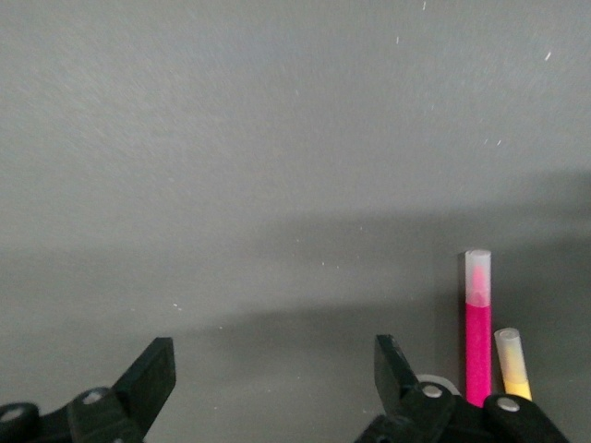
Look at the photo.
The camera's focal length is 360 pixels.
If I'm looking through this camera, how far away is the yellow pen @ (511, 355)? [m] 0.243
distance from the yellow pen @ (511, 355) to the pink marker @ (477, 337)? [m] 0.029
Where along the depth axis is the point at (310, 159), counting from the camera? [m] 0.225
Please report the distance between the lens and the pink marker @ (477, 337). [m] 0.239
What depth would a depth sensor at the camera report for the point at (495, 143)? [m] 0.228
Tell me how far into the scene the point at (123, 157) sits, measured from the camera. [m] 0.220
